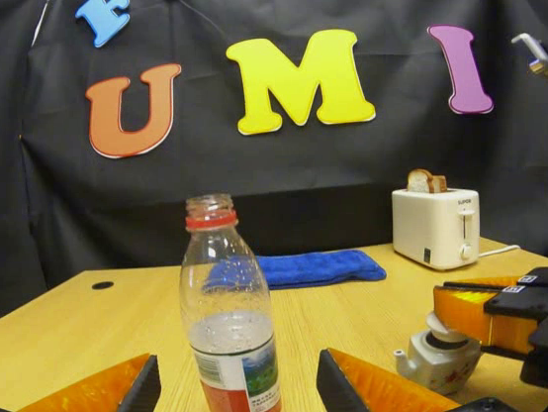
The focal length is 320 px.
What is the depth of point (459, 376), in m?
0.18
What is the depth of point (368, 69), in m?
0.64
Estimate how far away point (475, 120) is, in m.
0.60
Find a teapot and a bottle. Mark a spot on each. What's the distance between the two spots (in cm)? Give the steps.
Teapot: pixel (439, 359), depth ≈ 17.7 cm
Bottle: pixel (230, 323), depth ≈ 16.6 cm
Offset across the image ≈ 15.5 cm
Depth offset = 17.7 − 16.6 = 1.1 cm
Straight-line distance = √(offset across the image² + depth offset²) = √(15.5² + 1.1²) = 15.5 cm
